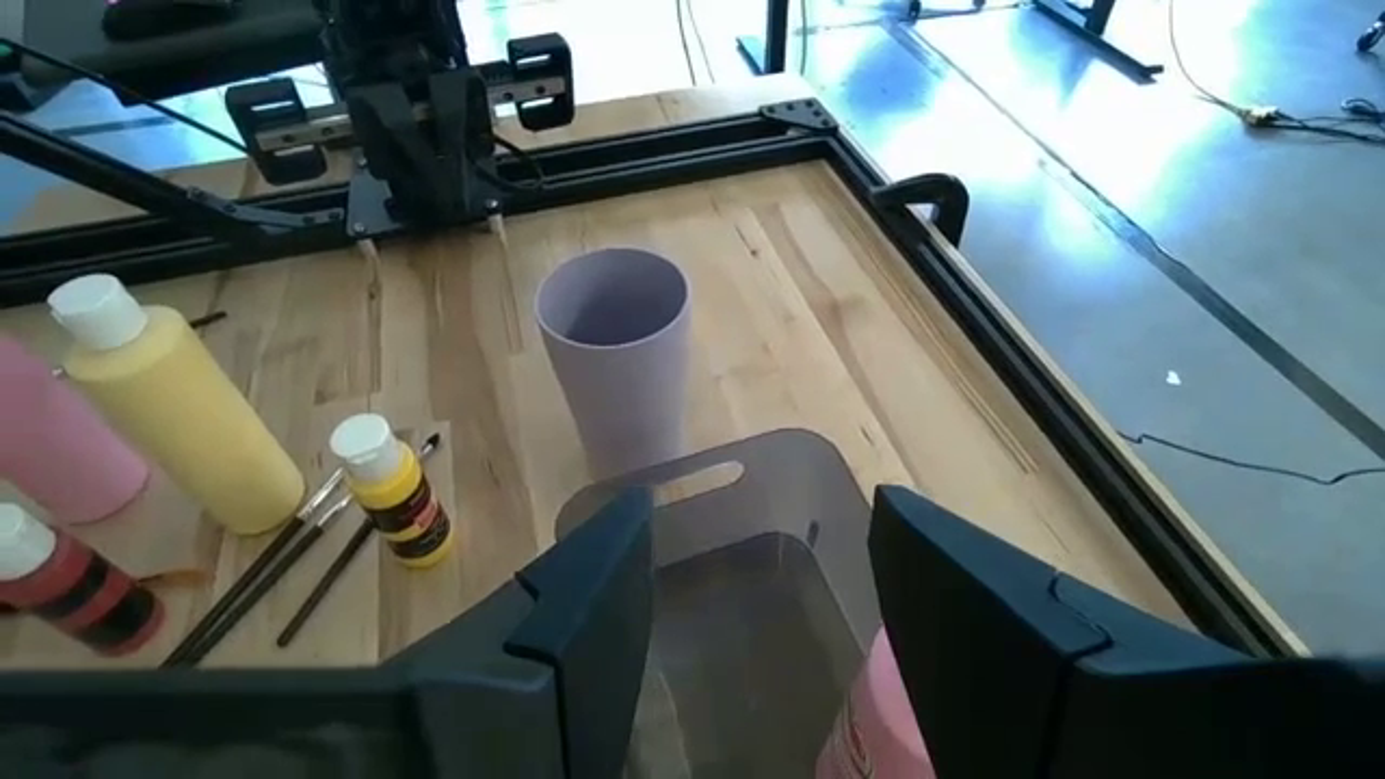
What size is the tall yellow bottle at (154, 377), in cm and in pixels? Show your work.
Actual size ≈ 16.4 cm
Endpoints: (66, 283), (286, 518)
Size in pixels = √((286 - 66)² + (518 - 283)²) = 322 px
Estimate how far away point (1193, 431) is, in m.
1.525
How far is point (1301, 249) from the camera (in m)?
1.956
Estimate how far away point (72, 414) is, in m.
0.381
